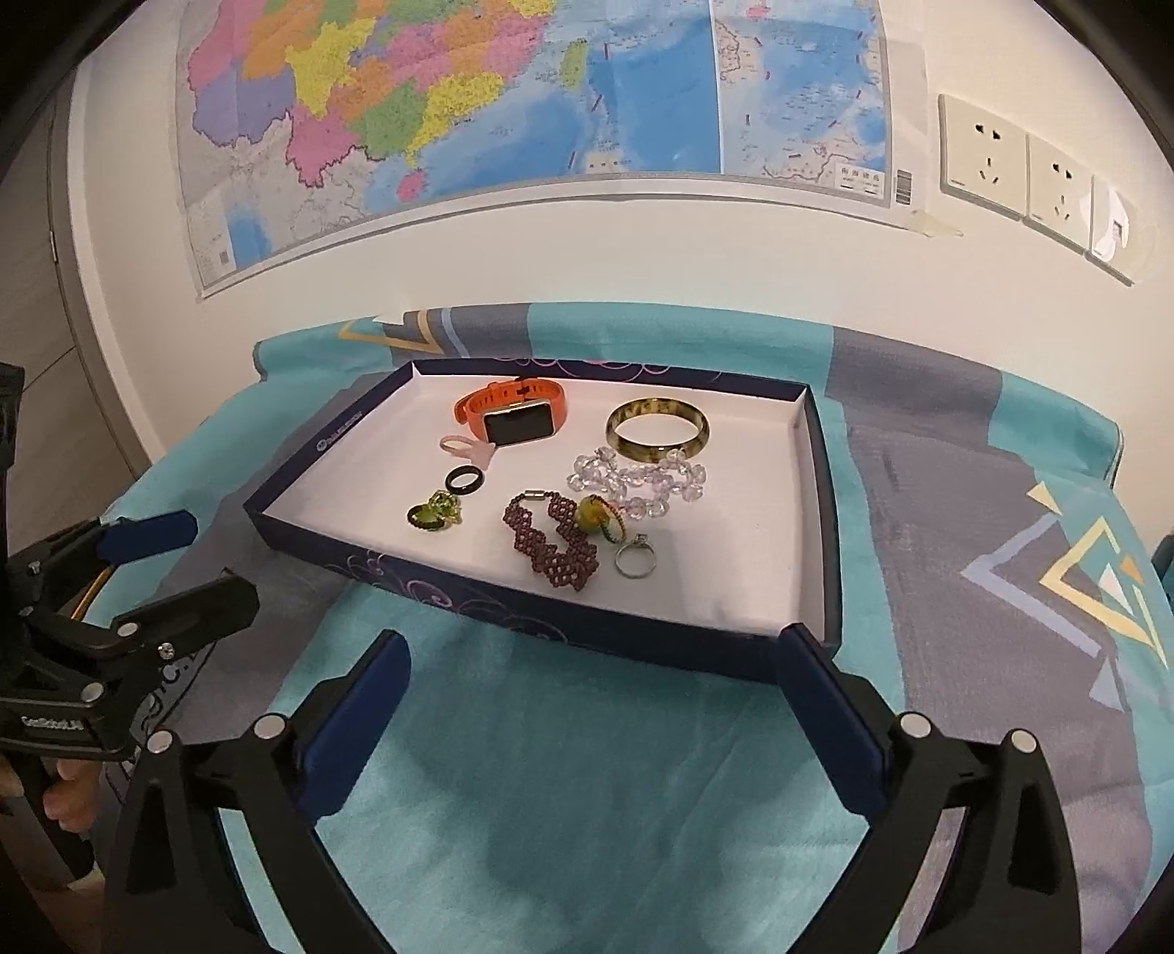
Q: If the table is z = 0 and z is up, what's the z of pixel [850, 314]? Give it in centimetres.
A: 5.1 cm
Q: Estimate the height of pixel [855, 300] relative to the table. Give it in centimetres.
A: 6.3 cm
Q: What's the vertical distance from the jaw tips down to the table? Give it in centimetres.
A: 3.7 cm
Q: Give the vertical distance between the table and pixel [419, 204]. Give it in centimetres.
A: 15.1 cm
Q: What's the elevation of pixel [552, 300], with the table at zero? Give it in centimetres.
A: 4.2 cm
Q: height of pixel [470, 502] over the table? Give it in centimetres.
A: 0.0 cm
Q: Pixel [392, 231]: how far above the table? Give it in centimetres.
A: 13.0 cm
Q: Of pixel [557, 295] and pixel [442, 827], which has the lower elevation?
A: Pixel [442, 827]
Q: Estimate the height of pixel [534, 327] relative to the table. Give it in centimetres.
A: 2.3 cm
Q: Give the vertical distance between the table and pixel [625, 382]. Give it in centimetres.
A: 1.5 cm
